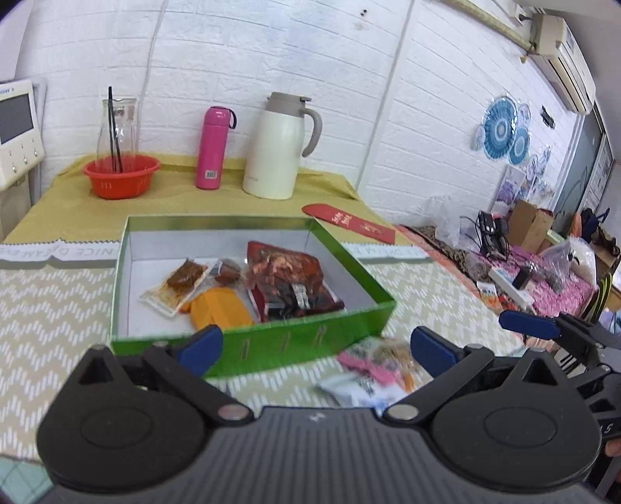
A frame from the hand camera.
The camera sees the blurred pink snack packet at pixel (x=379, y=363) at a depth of 10.3 inches.
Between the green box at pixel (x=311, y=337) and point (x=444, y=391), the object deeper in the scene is the green box at pixel (x=311, y=337).
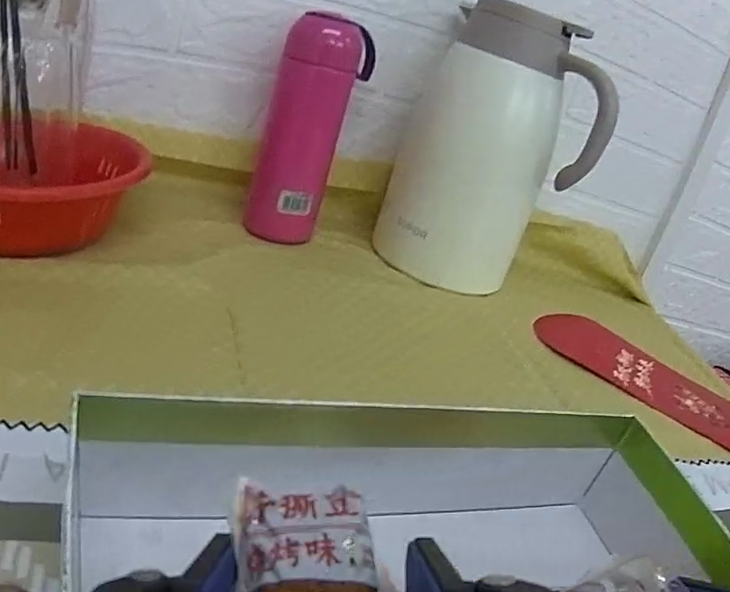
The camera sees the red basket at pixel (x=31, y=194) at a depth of 14.6 inches.
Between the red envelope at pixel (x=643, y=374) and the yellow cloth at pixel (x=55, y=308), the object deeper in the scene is the red envelope.
